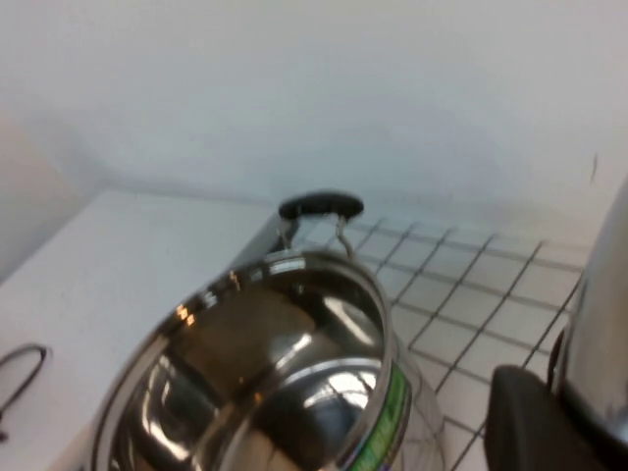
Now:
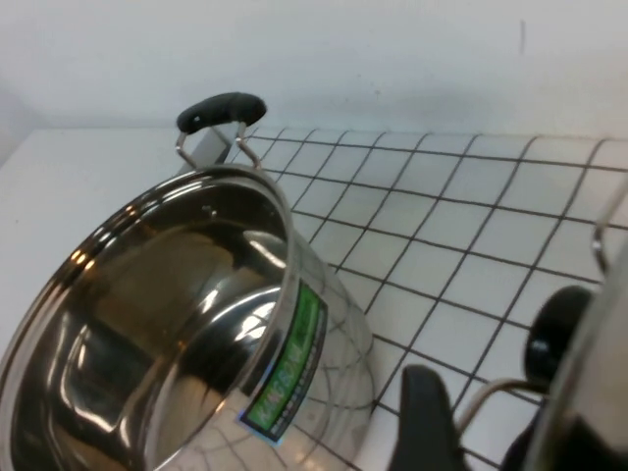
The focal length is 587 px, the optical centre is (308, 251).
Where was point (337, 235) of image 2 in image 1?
[405, 319]
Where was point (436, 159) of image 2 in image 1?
[503, 260]
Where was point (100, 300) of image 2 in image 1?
[192, 353]
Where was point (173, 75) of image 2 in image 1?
[259, 156]
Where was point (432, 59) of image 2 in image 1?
[511, 174]
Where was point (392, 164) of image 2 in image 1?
[459, 259]
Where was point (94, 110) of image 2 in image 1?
[171, 176]
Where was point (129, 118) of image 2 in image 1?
[203, 186]
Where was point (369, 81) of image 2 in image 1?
[447, 185]
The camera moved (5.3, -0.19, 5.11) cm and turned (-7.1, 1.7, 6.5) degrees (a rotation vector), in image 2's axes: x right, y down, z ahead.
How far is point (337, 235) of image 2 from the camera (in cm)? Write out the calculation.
Same point in image 1: (405, 319)
Lens distortion: small
Without the rotation = (405, 319) rotated by (7.1, -1.7, -6.5) degrees = (390, 236)
Parallax in x = 390 - 337 = 53 px
Pixels from centre = 390 - 308 = 82 px
Depth = (focal length * move right - pixels from centre * move ahead) / parallax = (587 * 5.3 - 82 * 5.11) / 53 = (3111.1 - 419.02) / 53 = 2692.08 / 53 = 50.8 cm
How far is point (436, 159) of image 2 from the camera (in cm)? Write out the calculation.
Same point in image 1: (503, 260)
Lens distortion: small
Without the rotation = (503, 260) rotated by (7.1, -1.7, -6.5) degrees = (481, 166)
Parallax in x = 481 - 436 = 45 px
Pixels from centre = 481 - 308 = 173 px
Depth = (focal length * move right - pixels from centre * move ahead) / parallax = (587 * 5.3 - 173 * 5.11) / 45 = (3111.1 - 884.03) / 45 = 2227.07 / 45 = 49.5 cm
